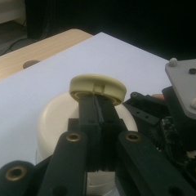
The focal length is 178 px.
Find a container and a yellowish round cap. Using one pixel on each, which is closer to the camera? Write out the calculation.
Container: at (56, 118), depth ≈ 13.0 cm
Yellowish round cap: at (97, 86), depth ≈ 10.4 cm
Comparison: 10.4 < 13.0
Closer to the camera: yellowish round cap
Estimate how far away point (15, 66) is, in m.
0.402
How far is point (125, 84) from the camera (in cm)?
36.2
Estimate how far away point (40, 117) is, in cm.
13.4
